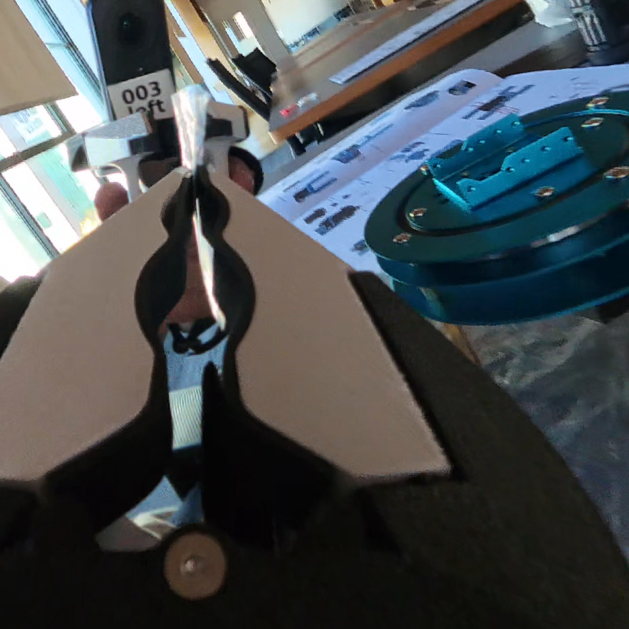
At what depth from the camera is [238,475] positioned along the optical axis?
80 millimetres

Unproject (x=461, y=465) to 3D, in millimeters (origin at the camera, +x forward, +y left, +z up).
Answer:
(74, -16, -17)

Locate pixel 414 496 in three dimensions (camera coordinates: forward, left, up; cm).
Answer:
(7.0, -1.0, -2.0)

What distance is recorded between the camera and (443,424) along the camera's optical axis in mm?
78

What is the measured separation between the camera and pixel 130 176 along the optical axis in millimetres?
195

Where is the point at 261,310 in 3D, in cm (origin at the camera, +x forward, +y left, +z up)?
(8.9, 0.9, 0.1)

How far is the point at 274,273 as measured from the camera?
3.77 inches

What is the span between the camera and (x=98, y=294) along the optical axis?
3.36 inches

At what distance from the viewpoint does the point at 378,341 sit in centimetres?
8.7

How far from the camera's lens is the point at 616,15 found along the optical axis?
17.88 inches

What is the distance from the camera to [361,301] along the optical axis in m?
0.09

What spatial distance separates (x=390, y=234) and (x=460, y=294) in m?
0.04

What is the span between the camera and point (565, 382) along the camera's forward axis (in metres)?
0.24
